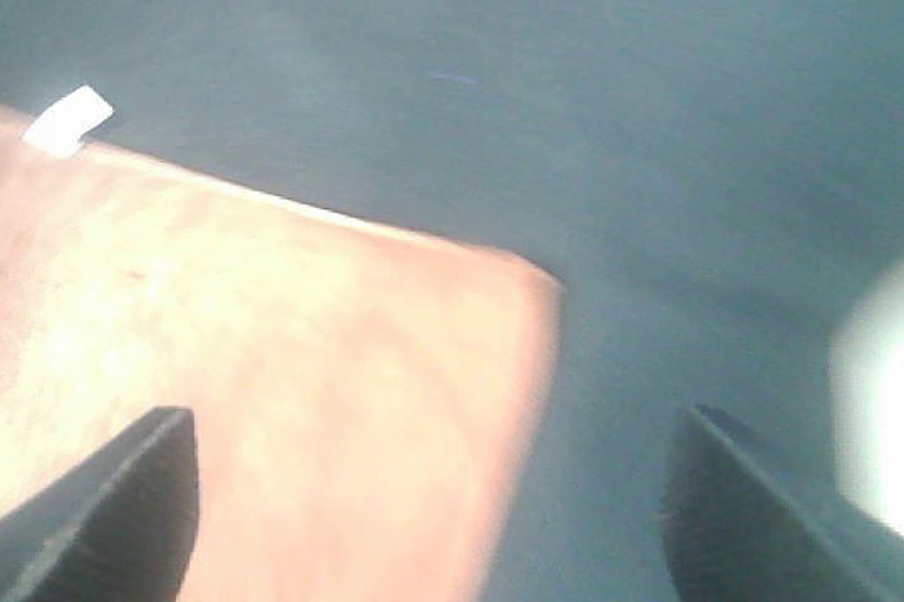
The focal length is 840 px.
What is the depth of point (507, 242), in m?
0.38
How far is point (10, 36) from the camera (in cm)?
44.0
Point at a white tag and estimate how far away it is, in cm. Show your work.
Position in the image: (59, 128)
Edge pixels: (42, 149), (97, 94)
Apparent size = sqrt((97 - 42)^2 + (149 - 94)^2) = 78 px
Real size: about 3.8 cm
Distance = focal length * real size / apparent size = 840 * 3.8 / 78 = 40.9 cm
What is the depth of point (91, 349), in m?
0.38
